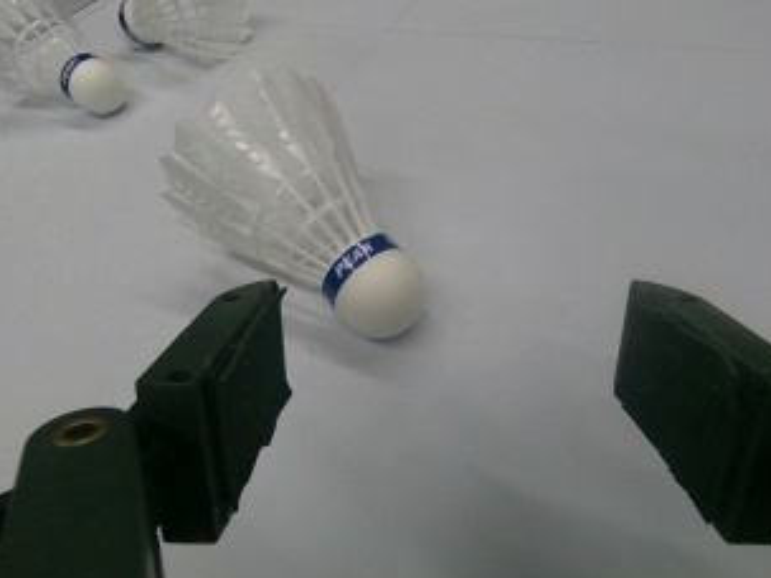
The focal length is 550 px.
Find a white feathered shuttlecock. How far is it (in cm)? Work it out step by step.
Position in the image: (201, 26)
Edges: (123, 30), (249, 30)
Apparent size = 249 - 123 = 126 px
Physical size ~ 7.0 cm
Depth = focal length * physical size / apparent size = 550 * 7.0 / 126 = 30.6 cm
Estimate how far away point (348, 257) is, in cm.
14.8
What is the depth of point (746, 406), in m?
0.068
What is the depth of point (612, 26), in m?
0.263
